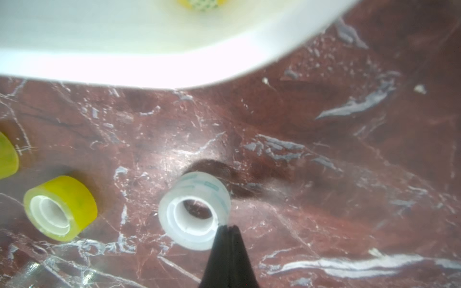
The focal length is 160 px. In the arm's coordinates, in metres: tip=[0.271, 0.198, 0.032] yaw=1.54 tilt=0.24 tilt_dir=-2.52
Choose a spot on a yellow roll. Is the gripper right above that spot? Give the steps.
Yellow roll: at (60, 204)
Going straight down, the gripper lands at: (232, 206)
Offset right in the picture ~ -0.130 m
Offset up in the picture ~ -0.003 m
Picture right, in the arm's axes = (cos(yaw), sin(yaw)) = (cos(1.54), sin(1.54)) = (0.031, 1.000)
Picture up, in the arm's axes = (-sin(yaw), cos(yaw)) = (-1.000, 0.031)
Move = offset right * picture right + offset up * picture up = -0.130 * (0.031, 1.000) + (-0.003) * (-1.000, 0.031) = (-0.001, -0.130) m
Goal = tip + move = (0.271, 0.198) + (-0.001, -0.130) = (0.270, 0.068) m
Distance to move = sqrt((-0.001)**2 + (-0.130)**2) = 0.130 m
Lined up (within 0.02 m)? 0.130 >= 0.02, so no
